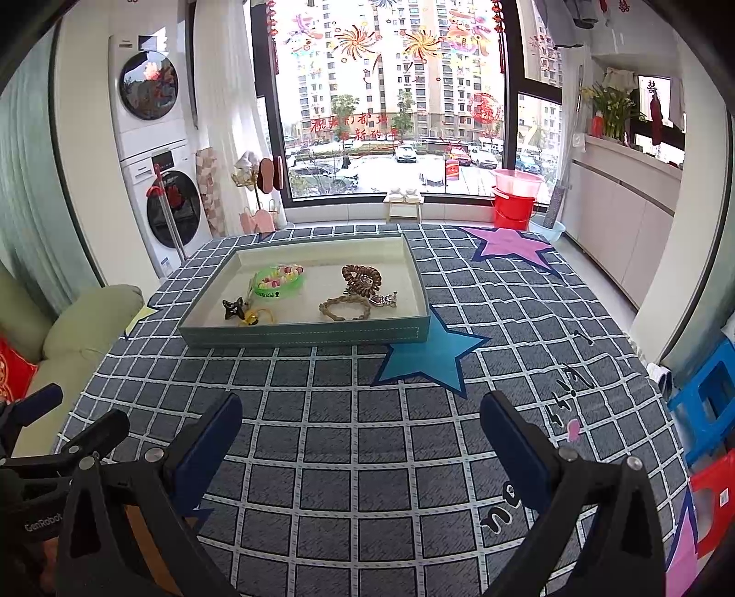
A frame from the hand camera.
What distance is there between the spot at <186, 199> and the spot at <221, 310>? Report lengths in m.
They're about 1.640 m apart.
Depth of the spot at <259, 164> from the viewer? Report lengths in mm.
1550 mm from the camera.
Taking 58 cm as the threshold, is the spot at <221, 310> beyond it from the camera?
No
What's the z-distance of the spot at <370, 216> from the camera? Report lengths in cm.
209.4 cm from the camera.
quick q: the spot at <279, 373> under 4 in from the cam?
No
